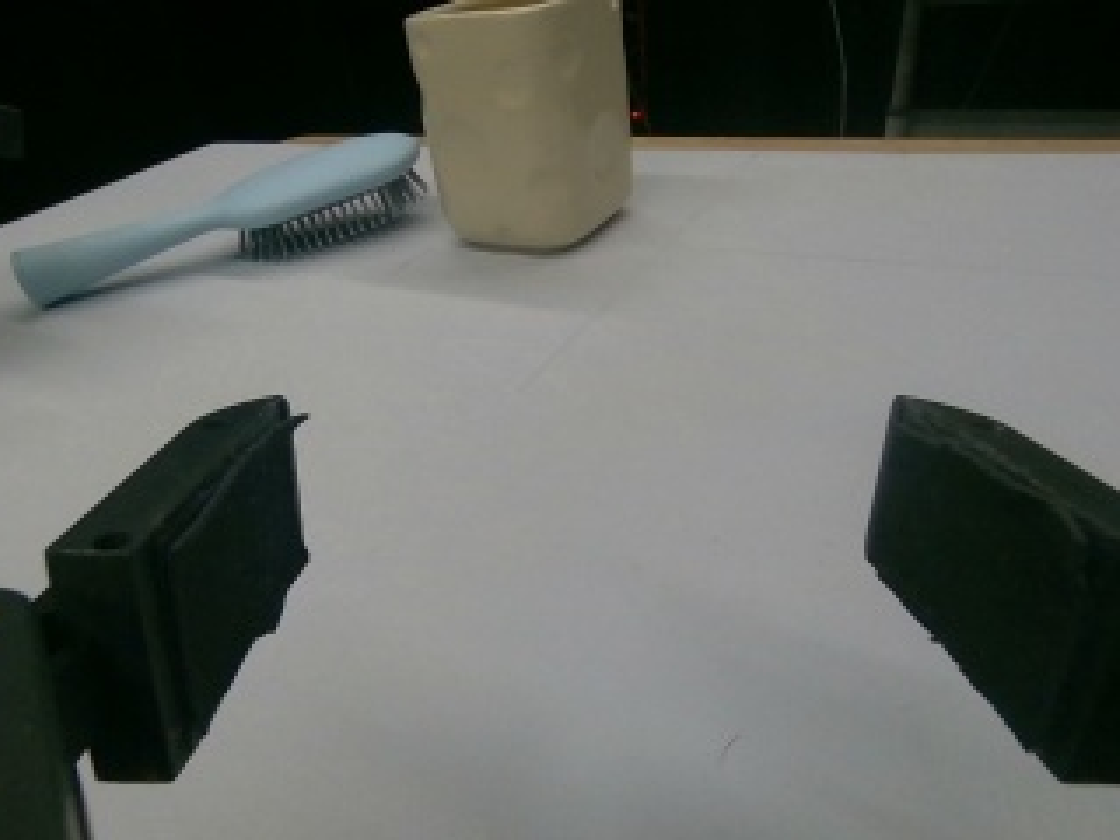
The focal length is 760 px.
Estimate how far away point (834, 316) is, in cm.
27.8
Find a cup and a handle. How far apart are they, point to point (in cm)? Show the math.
Cup: at (516, 61), depth ≈ 31.3 cm
Handle: at (64, 267), depth ≈ 39.2 cm
Offset across the image ≈ 24.5 cm
Depth offset = 39.2 - 31.3 = 7.9 cm
Total distance = √(offset across the image² + depth offset²) = √(24.5² + 7.9²) = 25.7 cm
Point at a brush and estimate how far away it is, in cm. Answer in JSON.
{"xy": [327, 197], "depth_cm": 39.8}
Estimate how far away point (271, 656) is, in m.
0.183
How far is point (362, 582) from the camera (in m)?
0.199
